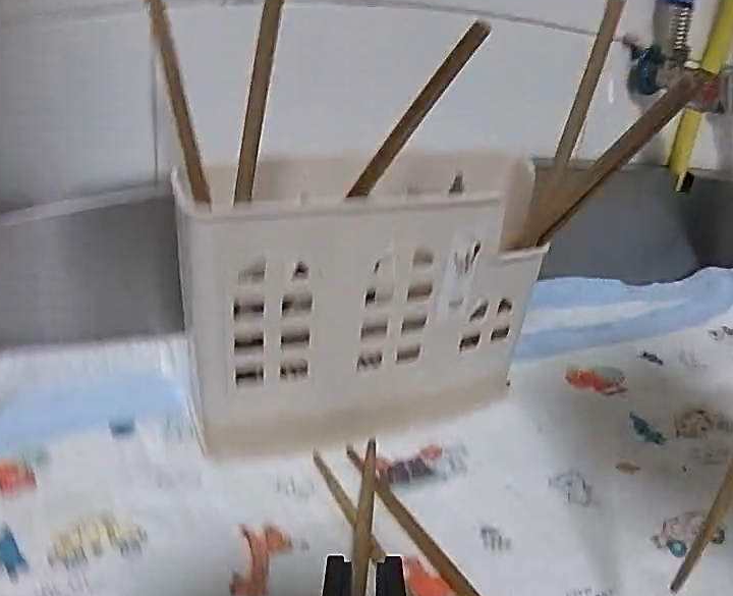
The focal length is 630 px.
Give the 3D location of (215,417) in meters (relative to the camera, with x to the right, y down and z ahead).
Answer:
(-0.077, 0.059, 0.308)

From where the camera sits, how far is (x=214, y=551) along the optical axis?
0.873 ft

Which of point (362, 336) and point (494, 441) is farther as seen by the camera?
point (494, 441)

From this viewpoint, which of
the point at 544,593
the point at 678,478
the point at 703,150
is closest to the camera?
the point at 544,593

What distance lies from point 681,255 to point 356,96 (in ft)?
1.253

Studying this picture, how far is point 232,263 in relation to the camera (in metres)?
0.265

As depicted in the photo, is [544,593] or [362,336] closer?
[544,593]

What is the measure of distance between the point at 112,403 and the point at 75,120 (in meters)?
0.169

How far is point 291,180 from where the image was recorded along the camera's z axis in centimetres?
31.9

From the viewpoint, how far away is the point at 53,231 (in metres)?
0.325

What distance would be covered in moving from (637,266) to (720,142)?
171 millimetres

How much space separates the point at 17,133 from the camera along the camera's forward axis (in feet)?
1.040

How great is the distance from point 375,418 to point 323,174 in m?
0.134

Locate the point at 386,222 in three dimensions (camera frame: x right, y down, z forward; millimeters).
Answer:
(9, -34, 277)

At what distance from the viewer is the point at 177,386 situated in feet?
1.196

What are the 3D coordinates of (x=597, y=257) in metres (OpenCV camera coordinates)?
(0.202, -0.041, 0.530)

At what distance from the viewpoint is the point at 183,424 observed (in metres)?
0.341

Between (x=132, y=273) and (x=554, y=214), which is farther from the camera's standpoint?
(x=132, y=273)

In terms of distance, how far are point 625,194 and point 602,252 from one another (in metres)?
0.057

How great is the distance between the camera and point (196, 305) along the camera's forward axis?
0.904ft

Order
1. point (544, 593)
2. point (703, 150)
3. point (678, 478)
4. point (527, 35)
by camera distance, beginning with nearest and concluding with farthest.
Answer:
point (544, 593) < point (678, 478) < point (527, 35) < point (703, 150)

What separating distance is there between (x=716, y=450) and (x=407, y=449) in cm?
21.0

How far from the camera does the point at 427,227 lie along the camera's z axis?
0.287m
